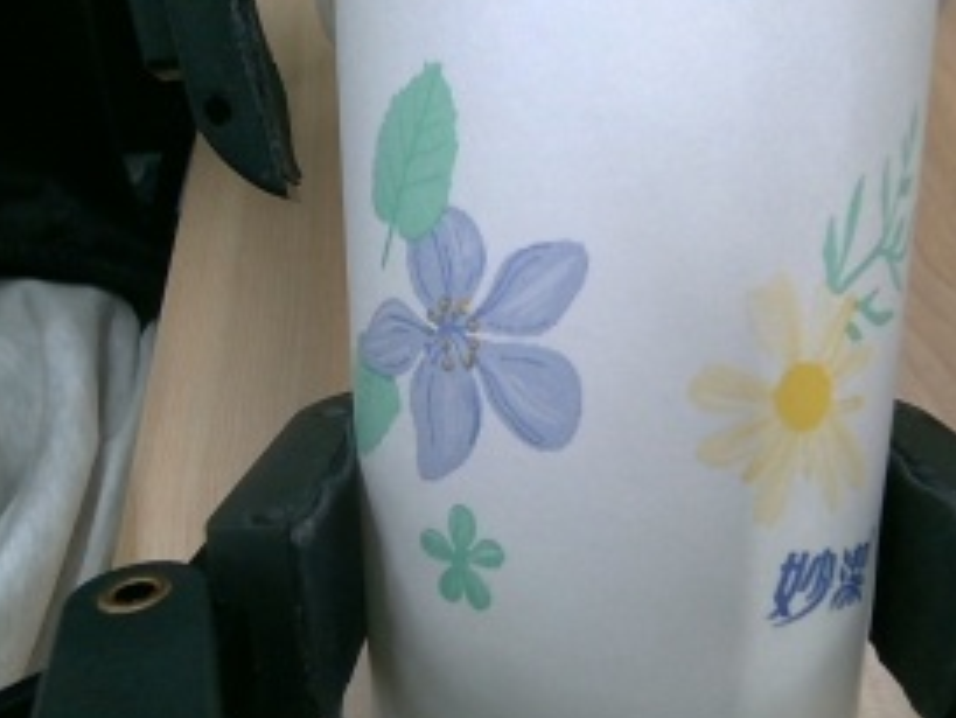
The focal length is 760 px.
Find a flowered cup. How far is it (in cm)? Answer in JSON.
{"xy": [632, 145], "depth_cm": 5.8}
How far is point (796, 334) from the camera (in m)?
0.06
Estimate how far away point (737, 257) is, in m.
0.06
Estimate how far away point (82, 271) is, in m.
0.28
